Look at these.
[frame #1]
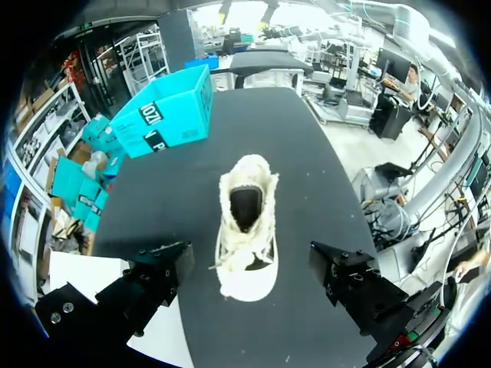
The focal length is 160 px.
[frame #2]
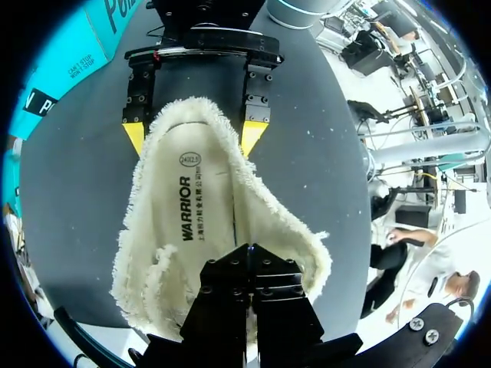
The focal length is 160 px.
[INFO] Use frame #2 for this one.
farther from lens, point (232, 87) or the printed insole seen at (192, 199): point (232, 87)
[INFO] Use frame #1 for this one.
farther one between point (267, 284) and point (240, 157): point (240, 157)
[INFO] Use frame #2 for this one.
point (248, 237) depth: 11.6 cm
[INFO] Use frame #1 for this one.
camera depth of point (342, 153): 142.7 cm
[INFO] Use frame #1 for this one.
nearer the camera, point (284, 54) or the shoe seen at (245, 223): the shoe seen at (245, 223)
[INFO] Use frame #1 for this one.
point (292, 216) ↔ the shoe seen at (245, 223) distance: 11.7 cm
